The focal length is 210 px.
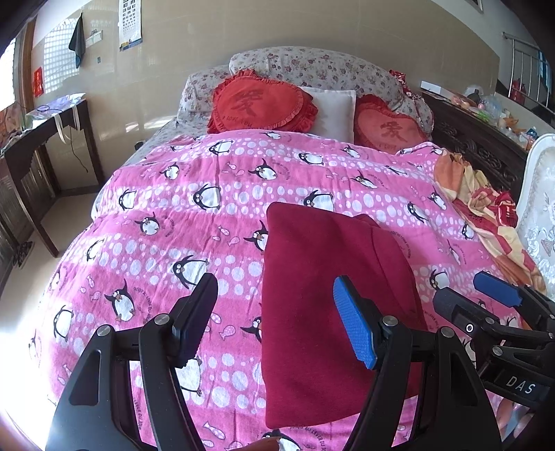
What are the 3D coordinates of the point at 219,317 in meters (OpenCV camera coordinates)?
(-0.066, 0.108, 0.234)

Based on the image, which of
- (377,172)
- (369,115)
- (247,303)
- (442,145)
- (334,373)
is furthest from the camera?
(442,145)

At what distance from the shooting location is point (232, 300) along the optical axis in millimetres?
251

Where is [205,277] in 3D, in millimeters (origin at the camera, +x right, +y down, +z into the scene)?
(-36, 27, 107)

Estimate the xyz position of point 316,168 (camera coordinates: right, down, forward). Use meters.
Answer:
(0.081, -0.112, 0.395)

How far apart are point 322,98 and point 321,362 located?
0.900m

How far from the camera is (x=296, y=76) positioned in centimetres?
78.9

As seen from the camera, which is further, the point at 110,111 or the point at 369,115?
the point at 110,111

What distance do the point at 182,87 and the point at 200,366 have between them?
139.0cm

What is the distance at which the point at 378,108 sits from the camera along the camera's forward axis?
83.1 cm

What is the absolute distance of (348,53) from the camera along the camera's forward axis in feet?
2.951

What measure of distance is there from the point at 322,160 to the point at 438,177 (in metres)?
0.367

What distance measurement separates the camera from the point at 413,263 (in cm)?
28.7

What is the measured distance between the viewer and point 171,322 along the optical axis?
72 millimetres

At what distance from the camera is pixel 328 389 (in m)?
0.133

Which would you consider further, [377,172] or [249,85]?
[249,85]

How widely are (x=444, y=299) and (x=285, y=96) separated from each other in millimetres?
783

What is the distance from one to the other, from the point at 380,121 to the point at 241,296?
95.3 centimetres

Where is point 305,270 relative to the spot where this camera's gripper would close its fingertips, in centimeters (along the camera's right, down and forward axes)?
(3.2, 0.9, 8.0)

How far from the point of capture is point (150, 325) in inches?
2.62

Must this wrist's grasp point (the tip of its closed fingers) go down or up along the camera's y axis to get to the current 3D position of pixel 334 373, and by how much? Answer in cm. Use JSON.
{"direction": "down", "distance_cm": 8.7}

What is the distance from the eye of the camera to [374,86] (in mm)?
804

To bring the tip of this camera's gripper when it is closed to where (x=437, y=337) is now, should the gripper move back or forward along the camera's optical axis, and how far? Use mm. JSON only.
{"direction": "back", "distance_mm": 71}

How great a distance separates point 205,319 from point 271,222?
0.612ft

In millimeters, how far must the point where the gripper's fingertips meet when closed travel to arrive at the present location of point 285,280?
79

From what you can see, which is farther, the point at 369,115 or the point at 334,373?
the point at 369,115

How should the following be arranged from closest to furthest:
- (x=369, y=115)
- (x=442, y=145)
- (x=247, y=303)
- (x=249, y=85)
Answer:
(x=247, y=303) → (x=249, y=85) → (x=369, y=115) → (x=442, y=145)
